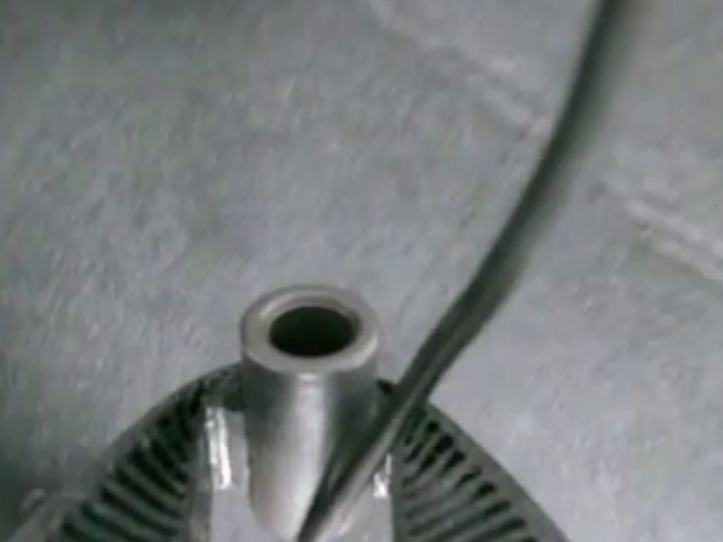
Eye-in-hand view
(1) distance camera the dark tubular sleeve at (303, 386)
(A) 4.9 cm
(B) 10.6 cm
(C) 2.2 cm
(D) 23.2 cm
Solution: (B)
(2) distance camera the point at (106, 320)
(A) 9.0 cm
(B) 14.7 cm
(C) 5.5 cm
(D) 24.1 cm
Solution: (D)
(3) distance camera the point at (391, 344)
(A) 17.1 cm
(B) 25.5 cm
Solution: (B)
(4) distance camera the point at (718, 483)
(A) 16.2 cm
(B) 28.2 cm
(C) 49.0 cm
(D) 85.3 cm
Solution: (B)
(5) distance camera the point at (124, 165)
(A) 76.9 cm
(B) 51.8 cm
(C) 23.5 cm
(D) 34.9 cm
Solution: (C)
